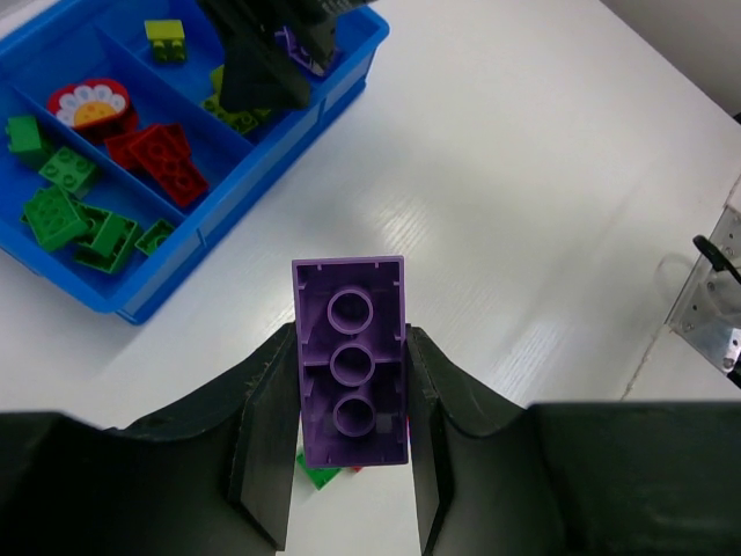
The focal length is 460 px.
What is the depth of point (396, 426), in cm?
13.9
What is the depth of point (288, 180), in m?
0.440
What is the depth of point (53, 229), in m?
0.321
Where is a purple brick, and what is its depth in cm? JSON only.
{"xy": [349, 298], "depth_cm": 13.7}
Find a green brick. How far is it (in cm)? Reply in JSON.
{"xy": [67, 168], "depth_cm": 37.1}
